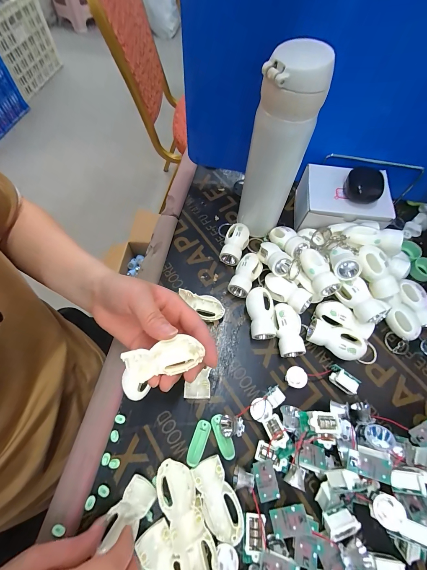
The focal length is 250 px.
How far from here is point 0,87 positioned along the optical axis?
56.81 inches

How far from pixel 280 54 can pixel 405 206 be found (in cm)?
35.7

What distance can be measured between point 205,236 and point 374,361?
289mm

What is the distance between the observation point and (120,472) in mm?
252

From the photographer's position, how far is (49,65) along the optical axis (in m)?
1.804

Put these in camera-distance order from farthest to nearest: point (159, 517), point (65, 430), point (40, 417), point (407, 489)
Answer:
1. point (65, 430)
2. point (40, 417)
3. point (159, 517)
4. point (407, 489)

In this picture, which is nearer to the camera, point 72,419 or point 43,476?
point 43,476

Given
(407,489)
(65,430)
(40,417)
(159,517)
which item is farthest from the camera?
(65,430)

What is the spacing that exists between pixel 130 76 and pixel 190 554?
1.022 meters

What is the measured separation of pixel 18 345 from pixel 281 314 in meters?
0.289

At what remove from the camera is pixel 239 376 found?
29.9cm

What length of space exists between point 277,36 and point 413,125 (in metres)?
0.246

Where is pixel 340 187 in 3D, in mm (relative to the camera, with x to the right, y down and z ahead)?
(186, -143, 360)

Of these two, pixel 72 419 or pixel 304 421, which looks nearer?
pixel 304 421

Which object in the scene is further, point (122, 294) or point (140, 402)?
point (140, 402)

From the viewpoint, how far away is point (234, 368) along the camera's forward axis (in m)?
0.304

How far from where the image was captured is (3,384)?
0.778 feet

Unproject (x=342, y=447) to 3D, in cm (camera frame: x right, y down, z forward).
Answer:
(12.4, 15.5, 23.6)

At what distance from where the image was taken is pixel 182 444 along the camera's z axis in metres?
0.266

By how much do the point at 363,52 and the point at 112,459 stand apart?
1.478 feet

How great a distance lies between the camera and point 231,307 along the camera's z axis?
339mm

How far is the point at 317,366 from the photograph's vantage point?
308mm

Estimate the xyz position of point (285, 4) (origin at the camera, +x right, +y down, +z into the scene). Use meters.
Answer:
(0.043, -0.168, 0.147)
